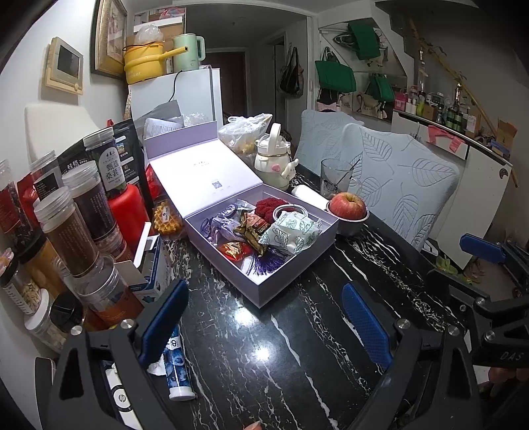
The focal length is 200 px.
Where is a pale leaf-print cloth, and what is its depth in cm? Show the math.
Position in the image: (294, 232)
Edges: (271, 225), (316, 239)
Size in pixels = √((316 − 271)² + (239 − 225)²) = 47 px
Physical size ≈ 7.8 cm
Distance from the camera = focal length × physical size ÷ size in pixels = 200 × 7.8 ÷ 47 = 33.2 cm
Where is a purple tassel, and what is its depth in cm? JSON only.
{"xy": [265, 265], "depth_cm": 35.6}
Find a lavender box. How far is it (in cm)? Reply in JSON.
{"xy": [202, 176], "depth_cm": 46.1}
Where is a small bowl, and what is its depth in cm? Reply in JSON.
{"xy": [347, 227], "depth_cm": 39.0}
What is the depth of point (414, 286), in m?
0.295
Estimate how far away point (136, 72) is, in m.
0.645
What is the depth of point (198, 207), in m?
0.411
